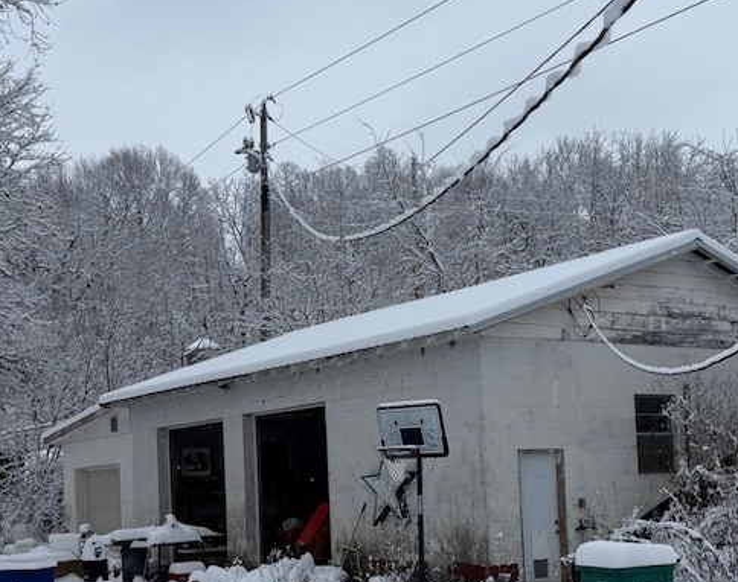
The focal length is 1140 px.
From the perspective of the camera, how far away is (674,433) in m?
15.6

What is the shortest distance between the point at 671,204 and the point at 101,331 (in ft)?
58.7

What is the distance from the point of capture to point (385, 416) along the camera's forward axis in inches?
528

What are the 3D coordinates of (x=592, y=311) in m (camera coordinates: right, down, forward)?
(2.92, 0.27, 14.86)

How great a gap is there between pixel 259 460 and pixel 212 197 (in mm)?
28835

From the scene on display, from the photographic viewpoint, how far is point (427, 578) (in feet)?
46.5

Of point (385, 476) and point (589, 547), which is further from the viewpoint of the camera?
point (385, 476)

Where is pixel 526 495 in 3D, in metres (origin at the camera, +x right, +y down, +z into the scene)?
(1.93, 2.50, 13.96)

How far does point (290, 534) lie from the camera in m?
18.2

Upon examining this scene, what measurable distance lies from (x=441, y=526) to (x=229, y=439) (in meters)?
5.68

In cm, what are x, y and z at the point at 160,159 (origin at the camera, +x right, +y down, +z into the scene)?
(-918, -583, 5065)

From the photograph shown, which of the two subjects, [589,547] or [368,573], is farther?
[368,573]

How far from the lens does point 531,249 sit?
35.2 m

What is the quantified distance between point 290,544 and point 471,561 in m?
4.70

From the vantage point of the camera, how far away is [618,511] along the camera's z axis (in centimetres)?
1464

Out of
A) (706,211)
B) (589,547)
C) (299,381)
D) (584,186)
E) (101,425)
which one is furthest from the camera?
(584,186)

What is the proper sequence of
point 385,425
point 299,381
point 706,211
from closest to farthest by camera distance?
point 385,425 < point 299,381 < point 706,211

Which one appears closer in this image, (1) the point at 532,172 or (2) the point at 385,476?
(2) the point at 385,476

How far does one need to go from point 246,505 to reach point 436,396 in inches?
210

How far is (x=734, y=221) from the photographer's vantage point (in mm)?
26865

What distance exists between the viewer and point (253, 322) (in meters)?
31.5

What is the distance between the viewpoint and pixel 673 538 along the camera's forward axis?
11.4 meters

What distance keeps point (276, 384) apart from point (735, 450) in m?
6.97
